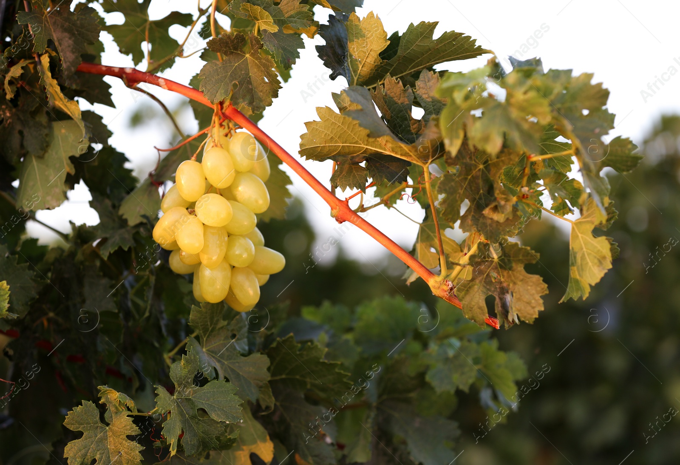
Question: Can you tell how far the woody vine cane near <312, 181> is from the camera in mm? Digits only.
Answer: 469

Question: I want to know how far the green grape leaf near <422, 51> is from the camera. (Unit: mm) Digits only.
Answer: 498

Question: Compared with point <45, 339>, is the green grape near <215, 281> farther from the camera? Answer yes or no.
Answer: No.

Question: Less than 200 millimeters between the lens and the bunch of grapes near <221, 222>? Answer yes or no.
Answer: No.

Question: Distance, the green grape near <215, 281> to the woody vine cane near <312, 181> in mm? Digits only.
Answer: 98

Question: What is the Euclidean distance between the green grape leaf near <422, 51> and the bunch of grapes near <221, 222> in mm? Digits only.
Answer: 180

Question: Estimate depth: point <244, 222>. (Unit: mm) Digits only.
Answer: 490

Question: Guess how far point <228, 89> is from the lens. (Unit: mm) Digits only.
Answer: 466

